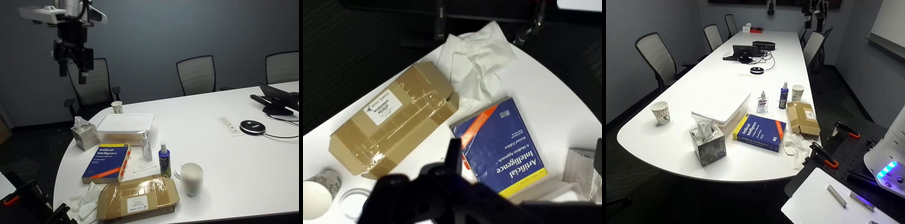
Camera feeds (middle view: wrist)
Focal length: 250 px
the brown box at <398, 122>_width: 15.1 cm
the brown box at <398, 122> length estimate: 31.7 cm
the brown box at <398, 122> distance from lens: 57.3 cm
